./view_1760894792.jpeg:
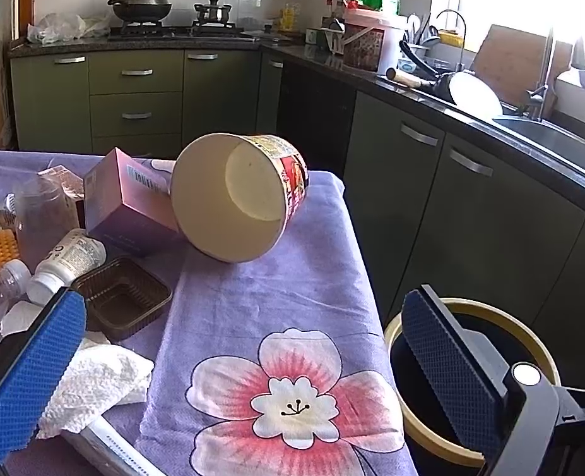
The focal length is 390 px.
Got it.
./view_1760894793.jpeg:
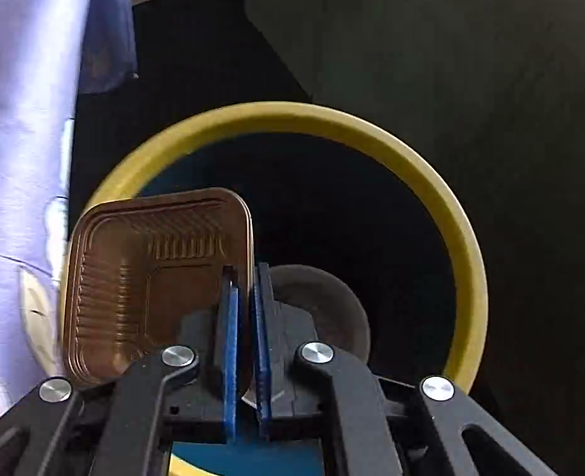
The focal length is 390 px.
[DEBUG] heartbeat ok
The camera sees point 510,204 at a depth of 49.7 cm.
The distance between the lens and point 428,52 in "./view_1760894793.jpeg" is 50.1 cm.
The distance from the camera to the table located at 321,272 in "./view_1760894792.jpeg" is 40.8 cm.
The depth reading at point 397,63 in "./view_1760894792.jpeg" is 121.7 cm.
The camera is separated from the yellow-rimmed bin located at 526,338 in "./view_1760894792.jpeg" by 41.8 cm.
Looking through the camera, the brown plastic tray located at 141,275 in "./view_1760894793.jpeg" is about 13.7 cm away.
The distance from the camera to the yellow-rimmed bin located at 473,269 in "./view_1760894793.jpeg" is 20.4 cm.
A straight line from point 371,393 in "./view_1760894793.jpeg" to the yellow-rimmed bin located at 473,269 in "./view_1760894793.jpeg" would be 15.9 cm long.
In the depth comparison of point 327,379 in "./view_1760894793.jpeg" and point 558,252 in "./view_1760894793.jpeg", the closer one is point 327,379 in "./view_1760894793.jpeg".
